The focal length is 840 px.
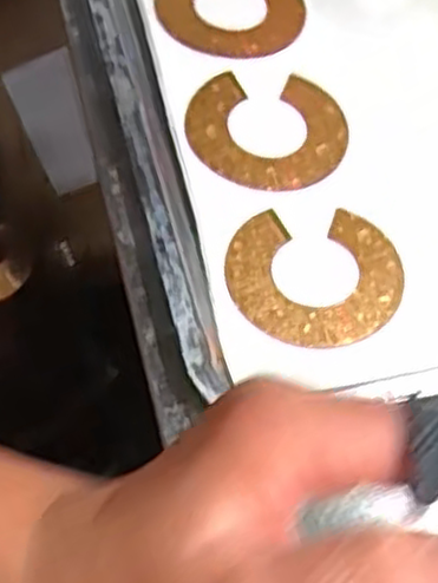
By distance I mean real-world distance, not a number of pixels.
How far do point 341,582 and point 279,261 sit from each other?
0.246 meters

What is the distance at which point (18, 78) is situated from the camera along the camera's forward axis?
1223mm

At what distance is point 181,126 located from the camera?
45.0 cm

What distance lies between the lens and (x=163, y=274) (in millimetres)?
379

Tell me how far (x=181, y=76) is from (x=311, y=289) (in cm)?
15.2

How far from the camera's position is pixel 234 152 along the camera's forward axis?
44.7 cm

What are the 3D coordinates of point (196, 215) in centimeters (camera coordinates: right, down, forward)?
(-1.0, -3.6, 41.8)

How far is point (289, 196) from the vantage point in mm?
434

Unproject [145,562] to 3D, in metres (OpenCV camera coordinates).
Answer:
(-0.017, 0.064, 0.193)

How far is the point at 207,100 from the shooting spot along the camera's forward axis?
18.31 inches

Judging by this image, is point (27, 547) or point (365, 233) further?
point (365, 233)

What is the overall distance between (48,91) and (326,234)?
86.2 cm

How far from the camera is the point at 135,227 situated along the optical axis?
406 millimetres

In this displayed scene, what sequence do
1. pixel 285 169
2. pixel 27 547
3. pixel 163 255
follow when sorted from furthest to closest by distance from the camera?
pixel 285 169, pixel 163 255, pixel 27 547

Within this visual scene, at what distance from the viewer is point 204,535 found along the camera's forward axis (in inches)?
7.41

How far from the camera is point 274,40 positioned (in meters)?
0.495

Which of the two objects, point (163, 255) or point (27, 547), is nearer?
point (27, 547)

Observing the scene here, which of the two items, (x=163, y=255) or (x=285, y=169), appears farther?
(x=285, y=169)

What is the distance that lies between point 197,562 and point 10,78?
114.5 cm

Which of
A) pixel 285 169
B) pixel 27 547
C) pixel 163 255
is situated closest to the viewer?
pixel 27 547

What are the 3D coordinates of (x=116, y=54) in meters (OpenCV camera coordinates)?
(-0.052, -0.120, 0.458)

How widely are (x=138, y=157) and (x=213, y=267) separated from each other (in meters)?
0.066

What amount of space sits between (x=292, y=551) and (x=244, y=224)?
256mm
